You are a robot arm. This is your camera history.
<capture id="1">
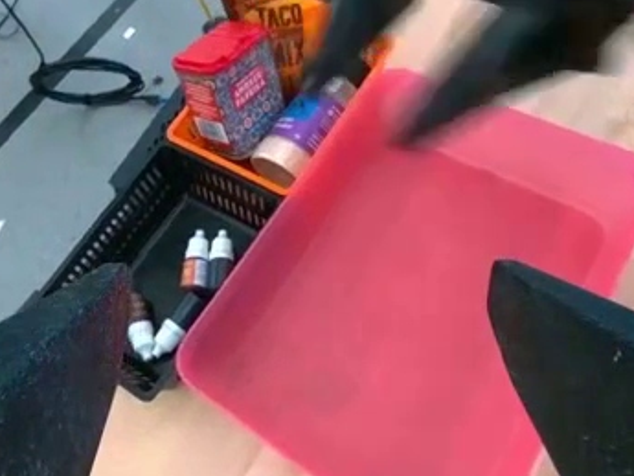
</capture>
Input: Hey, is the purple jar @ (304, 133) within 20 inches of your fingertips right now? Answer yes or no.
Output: yes
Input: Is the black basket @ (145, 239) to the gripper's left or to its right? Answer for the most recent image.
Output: left
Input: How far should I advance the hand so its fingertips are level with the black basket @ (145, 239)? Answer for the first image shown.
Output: approx. 12.3 inches
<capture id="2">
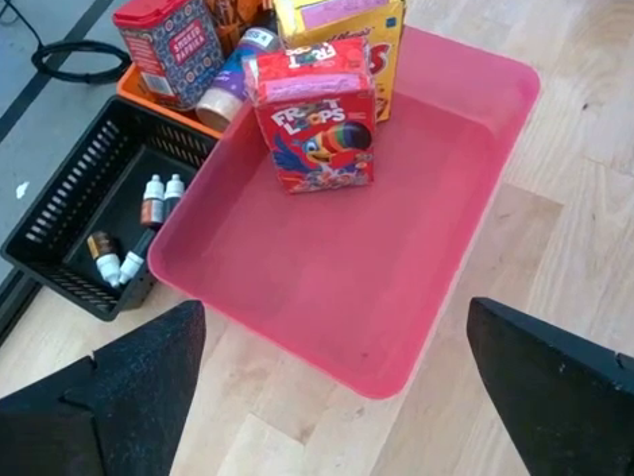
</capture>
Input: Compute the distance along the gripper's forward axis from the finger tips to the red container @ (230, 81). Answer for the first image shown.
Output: approx. 12.4 inches
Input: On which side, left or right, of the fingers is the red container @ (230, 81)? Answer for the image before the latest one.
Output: left
